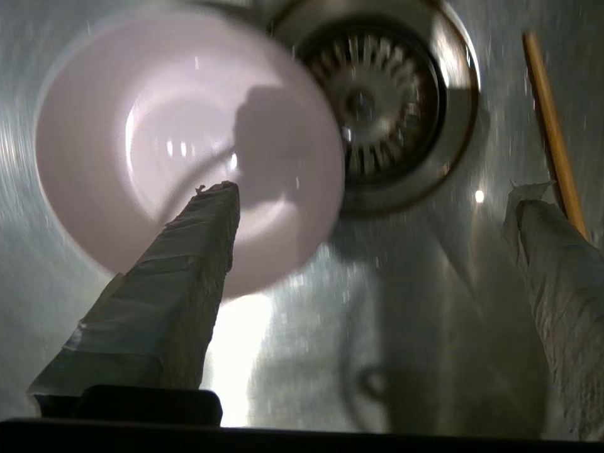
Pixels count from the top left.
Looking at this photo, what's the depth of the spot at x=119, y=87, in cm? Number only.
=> 20.4
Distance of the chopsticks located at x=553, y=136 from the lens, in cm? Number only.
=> 21.3
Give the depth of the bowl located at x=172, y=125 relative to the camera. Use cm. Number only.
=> 21.9
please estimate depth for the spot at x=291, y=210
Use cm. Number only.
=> 22.3
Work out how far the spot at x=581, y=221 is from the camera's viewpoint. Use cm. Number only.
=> 22.5
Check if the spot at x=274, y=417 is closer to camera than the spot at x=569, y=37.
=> nope
